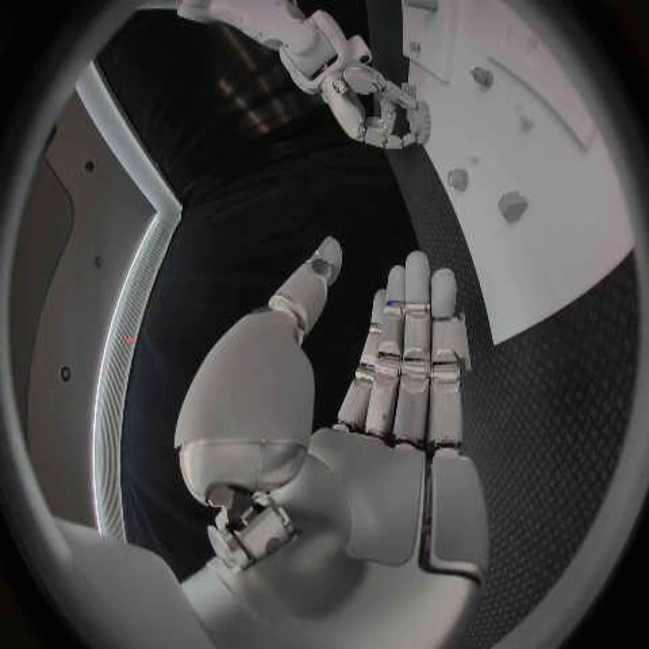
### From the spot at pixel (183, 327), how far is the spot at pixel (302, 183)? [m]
1.106 m

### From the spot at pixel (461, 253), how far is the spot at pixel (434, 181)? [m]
0.124 m

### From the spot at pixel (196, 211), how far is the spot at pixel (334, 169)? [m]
1.382 m

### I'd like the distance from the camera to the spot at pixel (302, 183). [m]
1.136 m

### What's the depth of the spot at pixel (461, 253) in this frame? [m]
0.214 m

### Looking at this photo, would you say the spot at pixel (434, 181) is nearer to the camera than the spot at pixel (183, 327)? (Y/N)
Y

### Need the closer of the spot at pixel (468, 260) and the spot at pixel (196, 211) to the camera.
the spot at pixel (468, 260)

